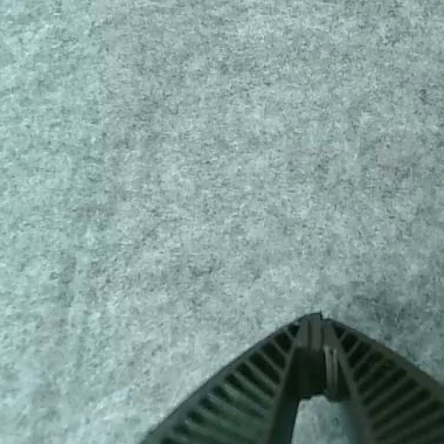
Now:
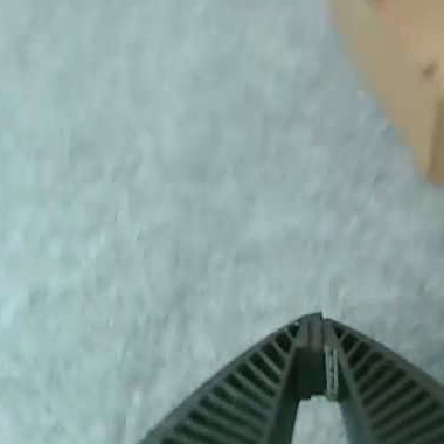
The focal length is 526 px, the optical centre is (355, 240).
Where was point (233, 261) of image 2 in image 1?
[216, 72]
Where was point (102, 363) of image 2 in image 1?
[43, 195]
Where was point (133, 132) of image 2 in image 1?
out of view
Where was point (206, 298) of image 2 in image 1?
[180, 119]
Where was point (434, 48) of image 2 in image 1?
out of view
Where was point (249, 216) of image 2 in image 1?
[240, 14]
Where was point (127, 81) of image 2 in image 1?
out of view
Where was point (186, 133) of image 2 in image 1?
out of view
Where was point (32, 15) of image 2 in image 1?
out of view
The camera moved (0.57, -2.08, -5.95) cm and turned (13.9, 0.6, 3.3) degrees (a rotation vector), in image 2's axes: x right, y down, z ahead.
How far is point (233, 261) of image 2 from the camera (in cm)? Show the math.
Match in image 1: (216, 72)
Lens distortion: small
Corrected for the turn = (216, 72) rotated by (-13.9, -0.6, -3.3) degrees = (211, 213)
Parallax in y = 213 - 261 = -48 px
Pixels from centre = 213 - 240 = -27 px
Depth = (focal length · move down - pixels from centre · move ahead) / parallax = (526 · (-2.08) - (-27) · (-5.95)) / (-48) = (-1094.08 - 160.65) / (-48) = -1254.73 / (-48) = 26.1 cm
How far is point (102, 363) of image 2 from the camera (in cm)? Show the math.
Match in image 1: (43, 195)
Lens distortion: small
Corrected for the turn = (43, 195) rotated by (-13.9, -0.6, -3.3) degrees = (33, 342)
Parallax in x = 33 - 102 = -69 px
Pixels from centre = 33 - 355 = -322 px
Depth = (focal length · move right - pixels from centre · move ahead) / parallax = (526 · 0.57 - (-322) · (-5.95)) / (-69) = (299.82 - 1915.9) / (-69) = -1616.08 / (-69) = 23.4 cm
